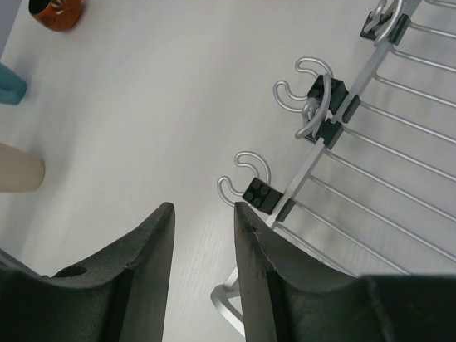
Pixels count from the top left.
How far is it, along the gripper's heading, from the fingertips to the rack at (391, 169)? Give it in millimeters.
93mm along the approach axis.
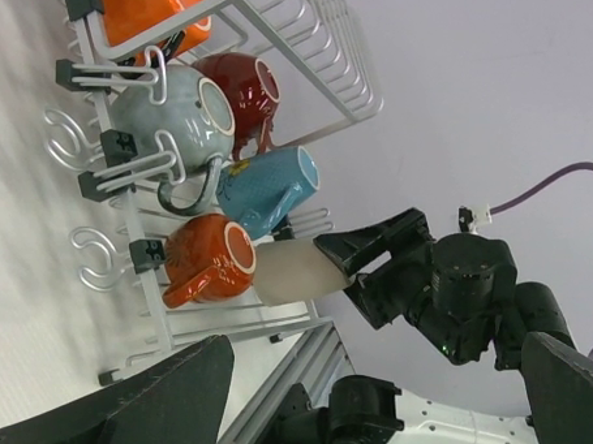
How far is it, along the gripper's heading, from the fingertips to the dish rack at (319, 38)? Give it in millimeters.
403mm along the approach axis.
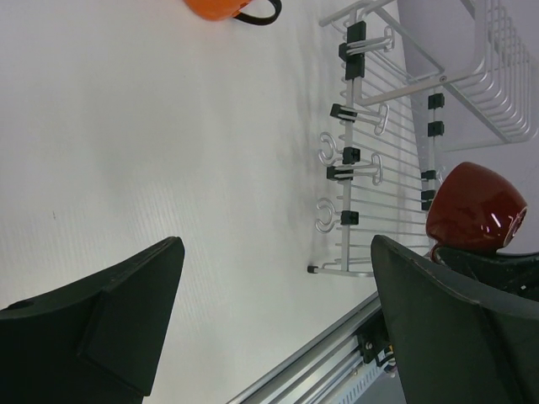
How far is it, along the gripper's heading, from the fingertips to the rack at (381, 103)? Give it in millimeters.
323mm along the approach axis.
